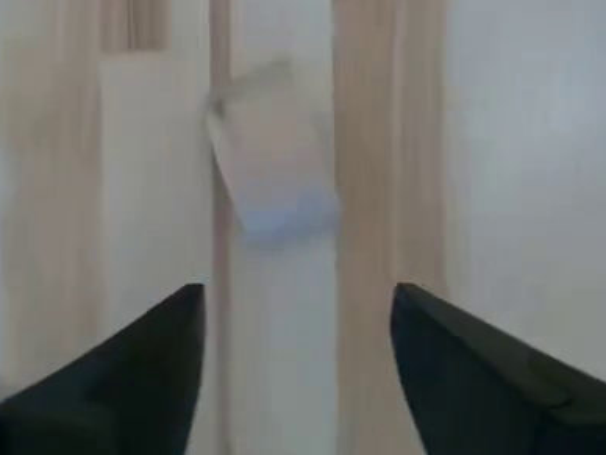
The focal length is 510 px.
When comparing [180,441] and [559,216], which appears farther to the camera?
[559,216]

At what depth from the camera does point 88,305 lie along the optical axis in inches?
7.67

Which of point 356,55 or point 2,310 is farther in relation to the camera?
point 2,310

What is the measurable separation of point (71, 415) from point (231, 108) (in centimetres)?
14.7

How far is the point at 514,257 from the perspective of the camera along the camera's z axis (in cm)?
17.2

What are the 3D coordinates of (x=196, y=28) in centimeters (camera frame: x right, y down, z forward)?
(-4.0, -7.4, 18.4)

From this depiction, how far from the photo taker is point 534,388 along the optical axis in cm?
6.5

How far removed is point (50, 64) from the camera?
0.193 meters

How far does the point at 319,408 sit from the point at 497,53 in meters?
0.136

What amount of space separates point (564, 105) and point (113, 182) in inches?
6.33

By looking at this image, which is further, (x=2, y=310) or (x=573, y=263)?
(x=2, y=310)

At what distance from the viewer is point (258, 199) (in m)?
0.183

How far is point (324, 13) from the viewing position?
0.177 meters

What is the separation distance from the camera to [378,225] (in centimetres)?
17.8

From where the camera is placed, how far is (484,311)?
0.572 feet

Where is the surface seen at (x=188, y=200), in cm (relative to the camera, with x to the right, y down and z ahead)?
(-4.4, -1.0, 18.7)

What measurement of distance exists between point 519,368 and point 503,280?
0.108 m
